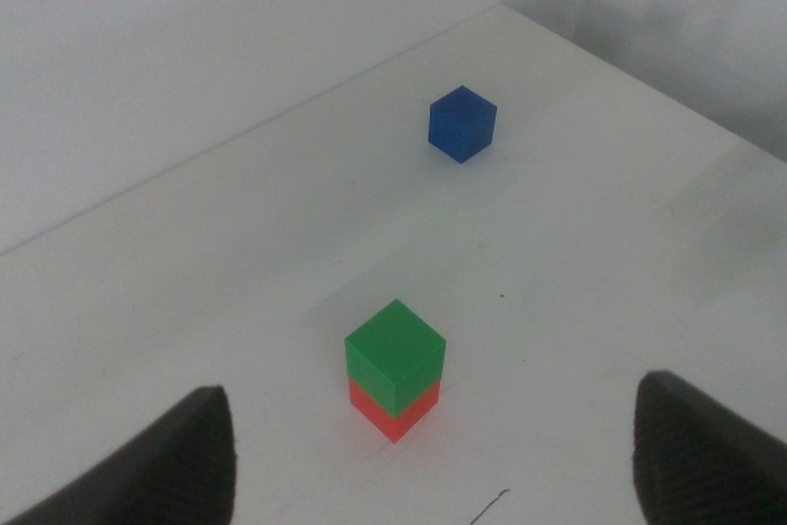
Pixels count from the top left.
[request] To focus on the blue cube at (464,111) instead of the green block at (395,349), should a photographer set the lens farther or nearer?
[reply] farther
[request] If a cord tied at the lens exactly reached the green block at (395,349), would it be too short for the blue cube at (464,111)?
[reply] yes
